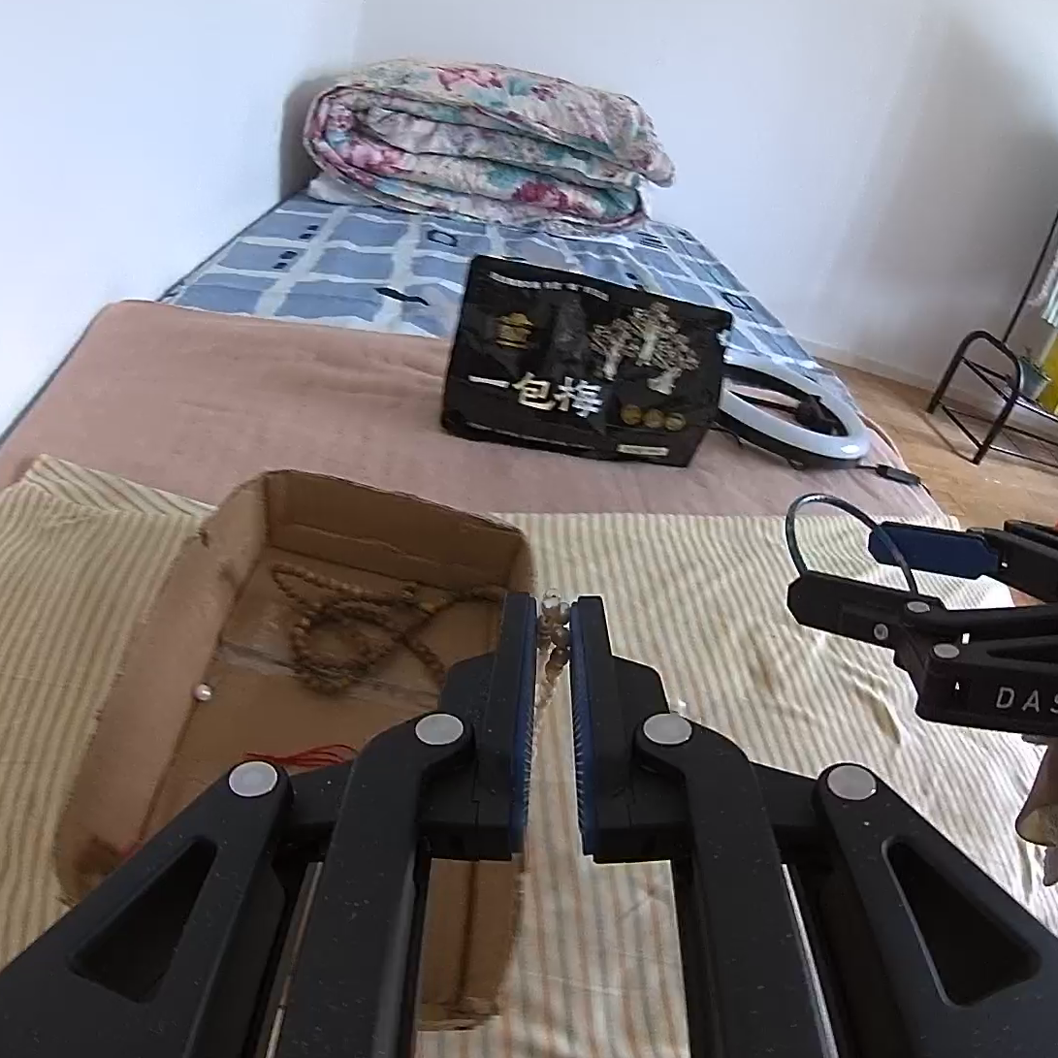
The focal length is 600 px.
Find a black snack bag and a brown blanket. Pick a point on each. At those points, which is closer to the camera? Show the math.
Black snack bag: pixel (564, 363), depth ≈ 49.2 cm
Brown blanket: pixel (187, 402), depth ≈ 44.4 cm
Comparison: 44.4 < 49.2
Answer: brown blanket
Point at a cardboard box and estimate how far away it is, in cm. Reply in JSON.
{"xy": [219, 621], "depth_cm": 28.6}
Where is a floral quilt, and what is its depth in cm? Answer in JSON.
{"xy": [473, 140], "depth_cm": 104.7}
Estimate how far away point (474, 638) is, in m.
0.335
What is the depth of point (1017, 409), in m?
1.966
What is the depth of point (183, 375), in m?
0.472
